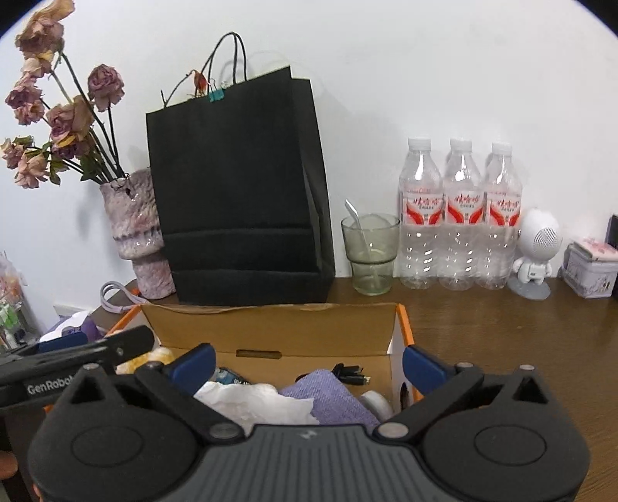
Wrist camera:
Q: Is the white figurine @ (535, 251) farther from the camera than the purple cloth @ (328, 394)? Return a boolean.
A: True
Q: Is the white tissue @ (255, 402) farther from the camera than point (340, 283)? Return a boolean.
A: False
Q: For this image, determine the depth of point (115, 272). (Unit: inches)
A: 26.1
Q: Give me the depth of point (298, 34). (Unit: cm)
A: 32.1
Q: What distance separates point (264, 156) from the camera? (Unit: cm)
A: 32.5
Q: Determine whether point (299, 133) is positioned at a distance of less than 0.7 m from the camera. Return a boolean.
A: True
